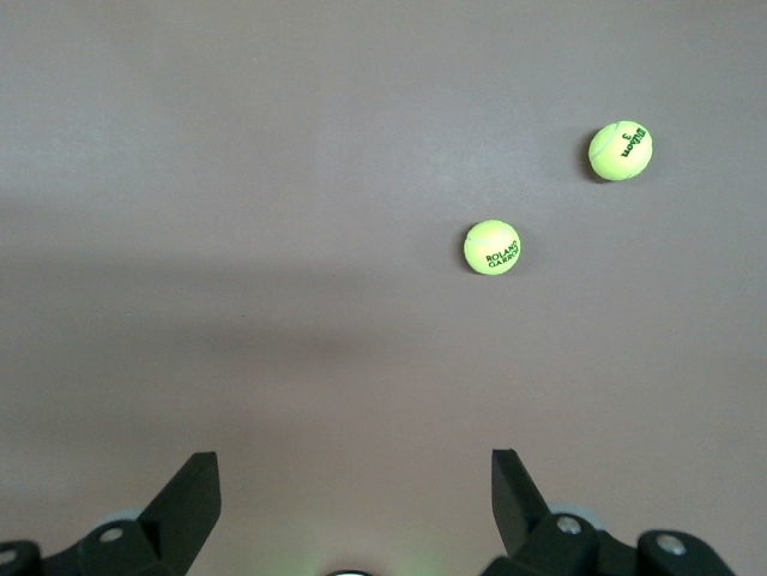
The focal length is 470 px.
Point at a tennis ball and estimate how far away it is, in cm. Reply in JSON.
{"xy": [621, 147], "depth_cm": 53.3}
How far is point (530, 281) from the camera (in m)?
0.621
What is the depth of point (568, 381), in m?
0.643
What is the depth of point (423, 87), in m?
0.582
